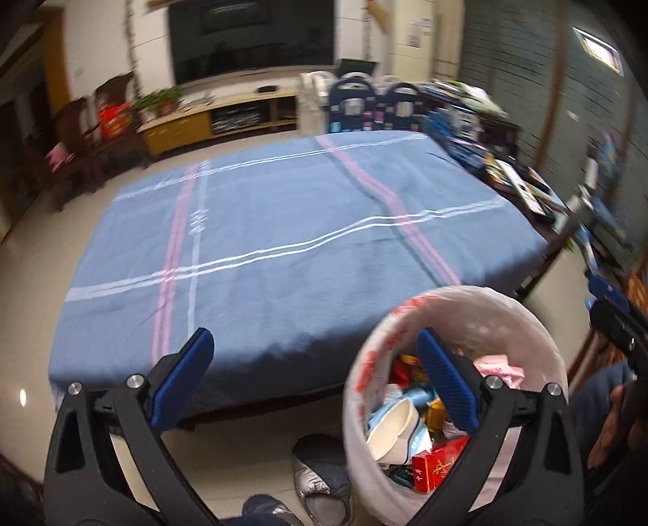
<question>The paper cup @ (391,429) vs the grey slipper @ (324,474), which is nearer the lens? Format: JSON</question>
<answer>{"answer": "paper cup"}</answer>
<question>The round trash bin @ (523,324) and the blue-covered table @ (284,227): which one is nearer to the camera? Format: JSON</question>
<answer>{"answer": "round trash bin"}</answer>
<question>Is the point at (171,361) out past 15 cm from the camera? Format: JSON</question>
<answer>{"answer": false}</answer>
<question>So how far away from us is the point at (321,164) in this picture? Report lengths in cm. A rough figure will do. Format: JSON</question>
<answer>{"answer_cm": 51}</answer>
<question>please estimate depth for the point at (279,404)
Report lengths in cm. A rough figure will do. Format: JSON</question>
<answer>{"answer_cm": 56}</answer>
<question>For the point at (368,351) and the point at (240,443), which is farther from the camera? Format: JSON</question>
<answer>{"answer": "point at (240,443)"}</answer>
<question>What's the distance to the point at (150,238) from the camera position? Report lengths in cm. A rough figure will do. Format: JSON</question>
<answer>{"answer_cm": 35}</answer>
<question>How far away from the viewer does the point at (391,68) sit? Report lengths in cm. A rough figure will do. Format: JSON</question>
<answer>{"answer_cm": 199}</answer>
